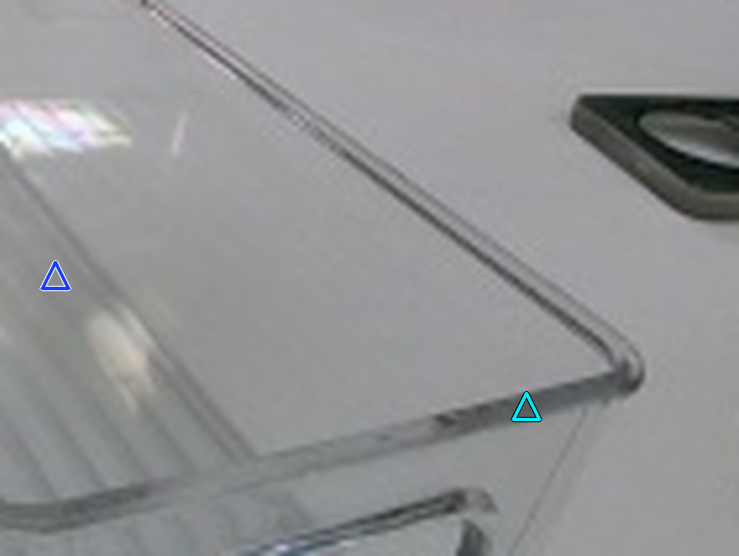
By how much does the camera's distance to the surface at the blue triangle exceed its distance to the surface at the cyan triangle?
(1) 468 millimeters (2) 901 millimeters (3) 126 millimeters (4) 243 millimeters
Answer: (3)
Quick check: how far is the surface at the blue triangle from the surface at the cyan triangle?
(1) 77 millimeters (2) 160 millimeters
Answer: (2)
